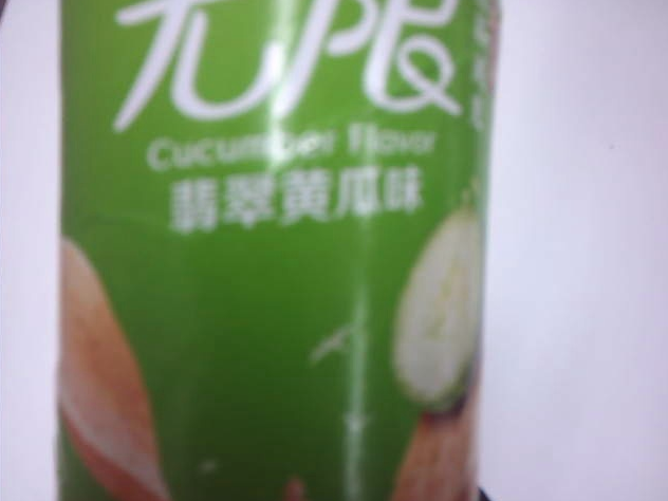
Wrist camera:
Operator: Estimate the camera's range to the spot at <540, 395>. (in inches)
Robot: around 8.3 inches
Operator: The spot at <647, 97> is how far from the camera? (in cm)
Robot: around 22.2 centimeters
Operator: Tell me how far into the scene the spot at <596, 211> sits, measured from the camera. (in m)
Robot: around 0.219 meters
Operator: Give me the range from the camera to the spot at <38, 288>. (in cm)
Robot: around 24.7 centimeters
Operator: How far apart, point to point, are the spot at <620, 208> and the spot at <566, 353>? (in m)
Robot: around 0.071 meters
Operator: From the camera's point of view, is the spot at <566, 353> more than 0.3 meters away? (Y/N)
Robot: N
